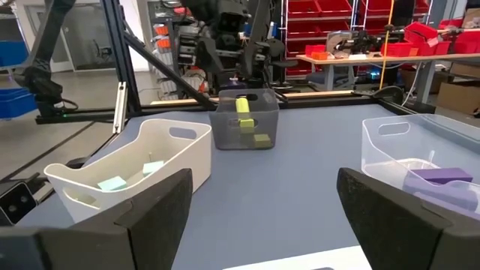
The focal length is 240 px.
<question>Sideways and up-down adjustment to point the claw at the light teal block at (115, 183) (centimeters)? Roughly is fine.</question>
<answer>19 cm left, 13 cm down</answer>
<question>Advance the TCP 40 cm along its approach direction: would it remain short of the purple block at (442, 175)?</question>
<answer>no</answer>
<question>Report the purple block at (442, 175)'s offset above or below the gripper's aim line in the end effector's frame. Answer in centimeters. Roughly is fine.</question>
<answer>12 cm down</answer>
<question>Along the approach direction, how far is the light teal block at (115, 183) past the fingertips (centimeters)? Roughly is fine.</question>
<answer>20 cm</answer>
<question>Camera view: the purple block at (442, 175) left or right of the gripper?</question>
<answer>right</answer>
